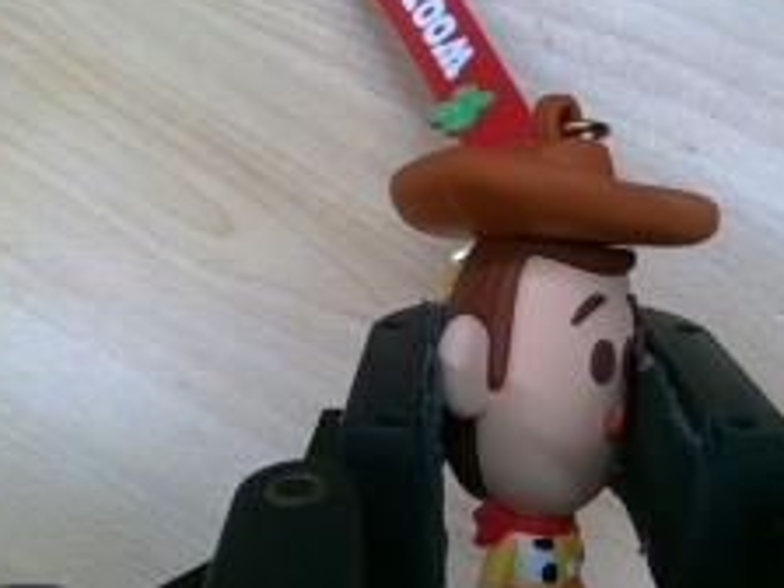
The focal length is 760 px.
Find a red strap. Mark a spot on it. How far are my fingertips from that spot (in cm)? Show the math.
Where the fingertips would meet: pixel (531, 387), depth ≈ 11.2 cm
Red strap: pixel (481, 113), depth ≈ 17.6 cm
Forward = object depth - fingertip depth = 17.6 - 11.2 = 6.4 cm
Right of the fingertips ≈ -0.6 cm
Down from the fingertips ≈ -5.9 cm
Distance = √(forward² + right² + down²) = √(6.4² + (-0.6)² + (-5.9)²) = 8.7 cm
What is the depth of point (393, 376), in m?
0.085
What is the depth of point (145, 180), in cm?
19.2
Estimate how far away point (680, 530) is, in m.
0.079
